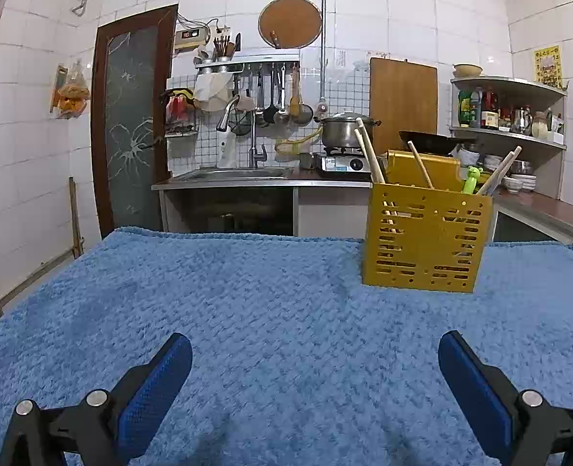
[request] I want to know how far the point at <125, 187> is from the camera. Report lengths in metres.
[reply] Approx. 1.832 m
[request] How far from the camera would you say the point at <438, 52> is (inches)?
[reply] Approx. 57.4 in
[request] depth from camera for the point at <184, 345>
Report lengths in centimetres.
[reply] Approx. 10.2 cm
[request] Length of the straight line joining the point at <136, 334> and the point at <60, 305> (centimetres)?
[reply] Approx. 14.4 cm
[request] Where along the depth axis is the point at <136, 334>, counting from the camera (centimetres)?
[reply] Approx. 26.1 cm
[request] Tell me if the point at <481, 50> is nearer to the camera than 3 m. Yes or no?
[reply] Yes
